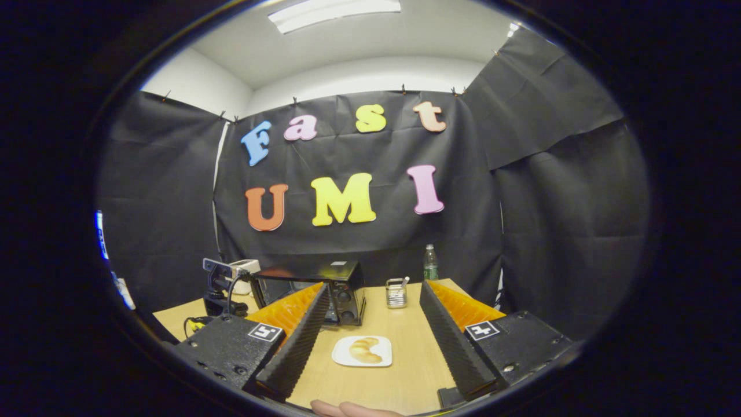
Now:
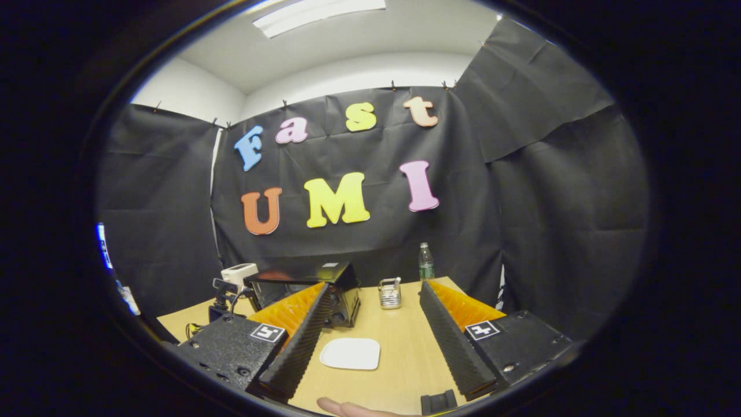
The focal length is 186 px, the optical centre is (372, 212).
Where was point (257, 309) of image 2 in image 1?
[261, 306]
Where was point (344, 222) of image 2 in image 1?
[350, 221]
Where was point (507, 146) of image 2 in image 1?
[512, 154]
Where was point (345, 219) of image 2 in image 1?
[351, 218]
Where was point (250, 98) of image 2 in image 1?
[258, 93]
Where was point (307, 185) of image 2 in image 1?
[314, 183]
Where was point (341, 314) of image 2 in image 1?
[351, 312]
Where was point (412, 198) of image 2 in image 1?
[418, 201]
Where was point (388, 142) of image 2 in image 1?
[397, 144]
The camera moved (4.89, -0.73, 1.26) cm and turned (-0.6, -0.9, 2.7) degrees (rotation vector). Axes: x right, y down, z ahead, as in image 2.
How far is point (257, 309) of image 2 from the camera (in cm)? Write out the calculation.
Same point in image 1: (261, 306)
Lens distortion: too large to triangulate
Estimated depth ≈ 44.0 cm
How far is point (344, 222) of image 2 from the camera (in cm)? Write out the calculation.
Same point in image 1: (350, 221)
Lens distortion: small
Corrected for the turn = (350, 221) rotated by (0.6, 0.9, -2.7) degrees = (353, 220)
Shift in x = 353 − 344 = 9 px, too small to triangulate
Estimated depth ≈ 99.0 cm
